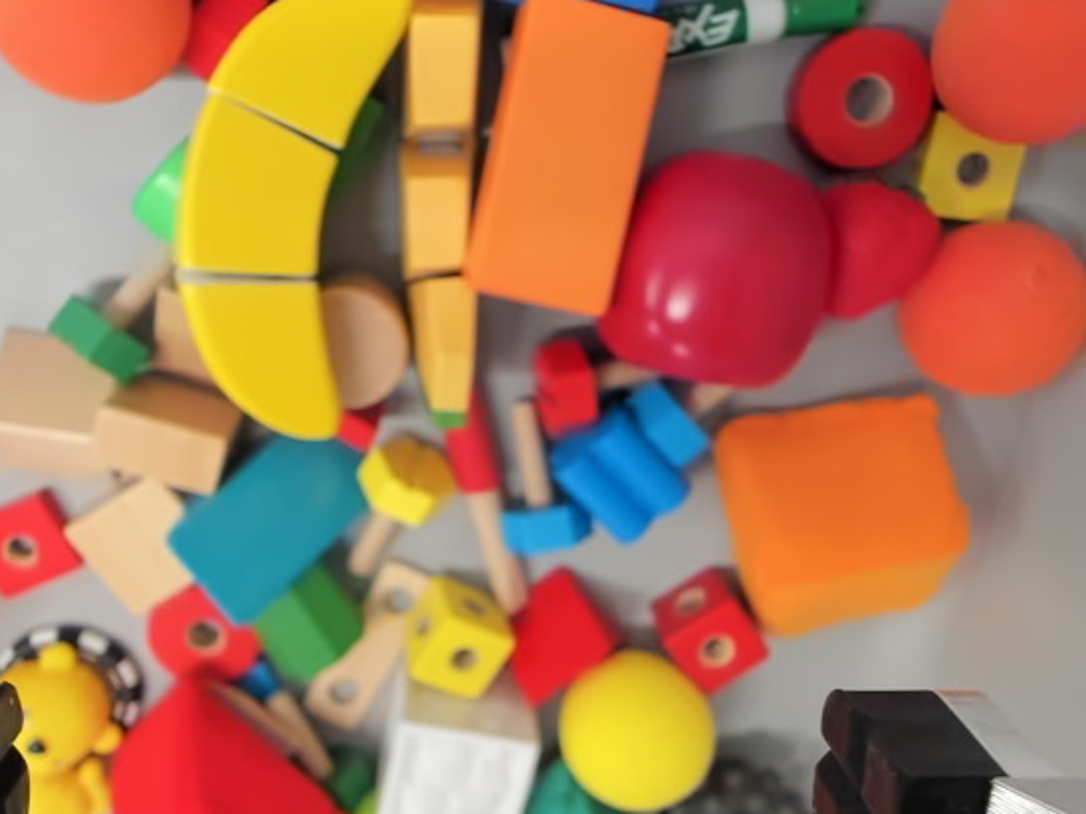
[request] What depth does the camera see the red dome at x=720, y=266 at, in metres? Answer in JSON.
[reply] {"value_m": 0.310}
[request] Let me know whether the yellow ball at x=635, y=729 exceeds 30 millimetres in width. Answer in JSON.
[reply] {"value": true}
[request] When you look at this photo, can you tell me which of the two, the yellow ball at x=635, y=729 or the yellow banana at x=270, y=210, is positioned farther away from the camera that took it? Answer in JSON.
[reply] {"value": "yellow ball"}
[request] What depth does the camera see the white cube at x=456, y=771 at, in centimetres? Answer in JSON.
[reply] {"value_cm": 39.2}
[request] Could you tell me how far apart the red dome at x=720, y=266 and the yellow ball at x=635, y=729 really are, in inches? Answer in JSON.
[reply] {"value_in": 7.1}
